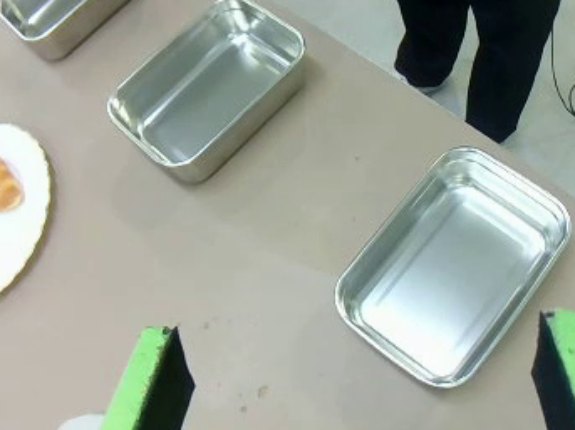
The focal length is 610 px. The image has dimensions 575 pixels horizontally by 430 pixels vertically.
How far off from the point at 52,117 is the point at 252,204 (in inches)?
10.76

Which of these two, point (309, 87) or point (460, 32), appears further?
point (460, 32)

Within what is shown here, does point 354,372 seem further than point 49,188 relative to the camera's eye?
No

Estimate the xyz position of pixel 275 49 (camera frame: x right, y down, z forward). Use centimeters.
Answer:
(-1.4, -17.1, 61.3)

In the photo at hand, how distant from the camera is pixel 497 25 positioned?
3.483ft

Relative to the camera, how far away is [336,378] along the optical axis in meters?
0.491

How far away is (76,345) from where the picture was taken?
0.545 meters

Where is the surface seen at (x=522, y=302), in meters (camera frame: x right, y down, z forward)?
(0.187, 0.071, 0.457)

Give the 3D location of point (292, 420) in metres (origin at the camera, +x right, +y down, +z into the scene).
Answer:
(0.002, 0.171, 0.484)

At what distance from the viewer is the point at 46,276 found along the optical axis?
1.901ft

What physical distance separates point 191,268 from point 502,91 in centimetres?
94.2

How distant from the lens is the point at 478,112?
4.471 ft

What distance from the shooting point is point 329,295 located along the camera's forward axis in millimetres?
522

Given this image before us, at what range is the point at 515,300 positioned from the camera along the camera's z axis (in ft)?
1.585

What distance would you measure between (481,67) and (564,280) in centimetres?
84.6

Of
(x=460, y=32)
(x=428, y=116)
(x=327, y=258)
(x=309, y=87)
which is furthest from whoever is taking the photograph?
(x=460, y=32)

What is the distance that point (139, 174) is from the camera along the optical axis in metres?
0.605

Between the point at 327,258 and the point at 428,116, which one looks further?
the point at 428,116

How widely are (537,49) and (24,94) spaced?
953 mm

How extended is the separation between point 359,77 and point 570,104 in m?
1.179

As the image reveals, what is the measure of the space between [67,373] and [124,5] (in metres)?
0.441

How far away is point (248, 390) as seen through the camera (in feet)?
1.641

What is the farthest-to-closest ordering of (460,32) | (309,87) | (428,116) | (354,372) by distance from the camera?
(460,32) > (309,87) > (428,116) > (354,372)
